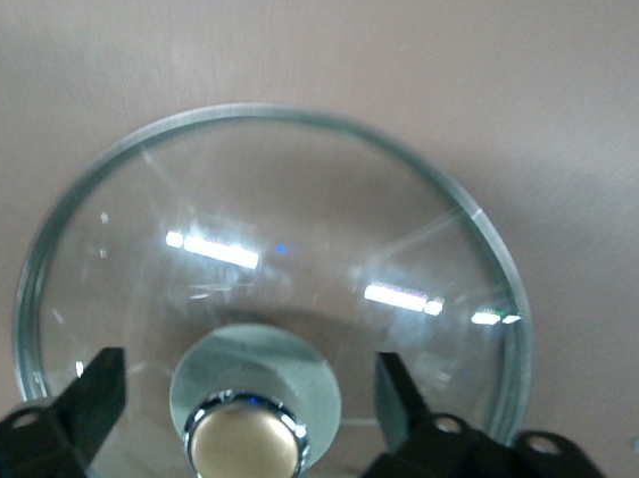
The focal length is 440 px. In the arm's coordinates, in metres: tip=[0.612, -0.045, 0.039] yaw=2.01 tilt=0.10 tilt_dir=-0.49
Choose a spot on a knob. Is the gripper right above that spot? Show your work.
Knob: at (247, 438)
Where the gripper would land: (251, 376)
Gap right in the image ≈ -0.001 m
Gap up in the image ≈ -0.015 m
Image right, in the arm's axes = (cos(yaw), sin(yaw)) = (cos(2.01), sin(2.01)) = (-0.425, 0.905)
Image up, in the arm's axes = (-sin(yaw), cos(yaw)) = (-0.905, -0.425)
Move = gap right × image right + gap up × image up = -0.001 × (-0.425, 0.905) + (-0.015) × (-0.905, -0.425) = (0.014, 0.005) m
New position = tip + move = (0.612, -0.045) + (0.014, 0.005) = (0.626, -0.040) m
Distance to move = √(0.014² + 0.005²) = 0.015 m
Lined up (within 0.02 m)? 0.015 < 0.02, so yes
